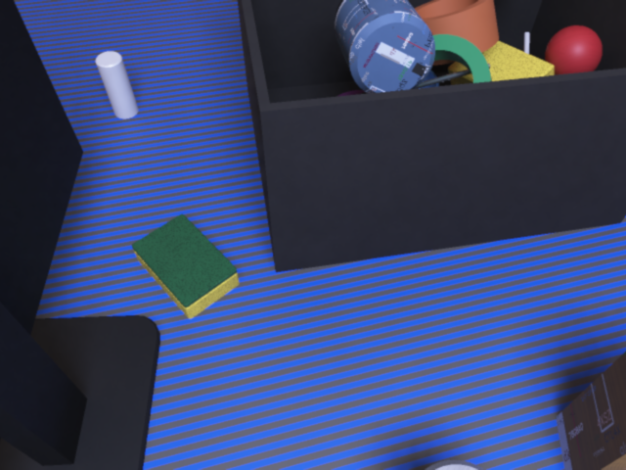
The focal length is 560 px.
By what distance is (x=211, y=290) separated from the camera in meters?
0.55

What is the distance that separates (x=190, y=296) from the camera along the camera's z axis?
541 mm

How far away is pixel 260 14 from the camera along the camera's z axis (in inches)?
26.45

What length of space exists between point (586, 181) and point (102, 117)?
58.2 centimetres

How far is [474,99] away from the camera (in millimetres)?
439

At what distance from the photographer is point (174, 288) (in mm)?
546

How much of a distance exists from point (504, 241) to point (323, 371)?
25.3 centimetres

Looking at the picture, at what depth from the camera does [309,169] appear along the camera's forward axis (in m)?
0.47

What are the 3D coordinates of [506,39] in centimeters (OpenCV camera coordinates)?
(26.6, -26.8, 75.8)

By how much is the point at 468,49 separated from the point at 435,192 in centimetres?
15.0

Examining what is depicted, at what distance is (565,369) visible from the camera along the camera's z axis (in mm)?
526

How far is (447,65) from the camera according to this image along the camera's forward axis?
778 millimetres

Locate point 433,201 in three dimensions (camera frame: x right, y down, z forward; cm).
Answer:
(11.7, -3.3, 53.7)

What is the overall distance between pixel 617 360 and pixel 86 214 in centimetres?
54.3

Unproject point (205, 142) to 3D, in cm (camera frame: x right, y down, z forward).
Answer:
(-13.3, -11.5, 70.5)

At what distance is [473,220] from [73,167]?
40.3 centimetres

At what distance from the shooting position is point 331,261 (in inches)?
23.33

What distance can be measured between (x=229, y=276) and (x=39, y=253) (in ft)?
0.55
